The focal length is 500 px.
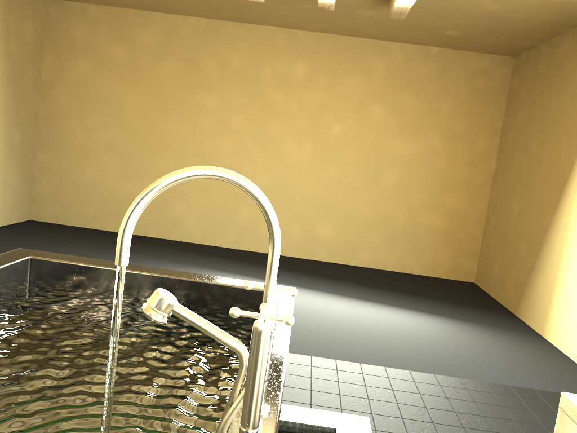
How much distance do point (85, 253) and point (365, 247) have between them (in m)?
3.13

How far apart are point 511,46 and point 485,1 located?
56.7 inches

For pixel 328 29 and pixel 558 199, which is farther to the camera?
pixel 328 29

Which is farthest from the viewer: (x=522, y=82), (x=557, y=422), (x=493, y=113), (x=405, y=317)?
(x=493, y=113)

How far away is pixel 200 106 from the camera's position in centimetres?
594

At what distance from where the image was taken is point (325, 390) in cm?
271

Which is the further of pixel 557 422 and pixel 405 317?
pixel 405 317

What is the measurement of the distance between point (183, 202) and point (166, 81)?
1.45 metres

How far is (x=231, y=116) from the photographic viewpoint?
5932mm

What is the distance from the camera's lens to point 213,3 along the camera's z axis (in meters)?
5.15

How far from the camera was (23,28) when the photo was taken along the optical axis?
5.53 metres

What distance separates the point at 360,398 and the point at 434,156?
3.82 metres

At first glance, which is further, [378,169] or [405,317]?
[378,169]

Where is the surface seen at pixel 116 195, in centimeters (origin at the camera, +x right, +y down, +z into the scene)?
(-210, -16, 610)

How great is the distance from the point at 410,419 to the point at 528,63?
426 centimetres

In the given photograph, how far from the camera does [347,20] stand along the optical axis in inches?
201

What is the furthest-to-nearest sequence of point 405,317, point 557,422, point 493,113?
1. point 493,113
2. point 405,317
3. point 557,422

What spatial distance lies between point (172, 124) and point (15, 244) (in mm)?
2167

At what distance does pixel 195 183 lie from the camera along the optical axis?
604 centimetres

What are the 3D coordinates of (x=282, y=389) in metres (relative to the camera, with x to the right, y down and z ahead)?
(-0.01, 0.38, 1.06)

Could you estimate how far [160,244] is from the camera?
19.0 ft

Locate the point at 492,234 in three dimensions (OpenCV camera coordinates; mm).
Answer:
(2301, 293, 5644)

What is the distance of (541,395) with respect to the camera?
302 cm
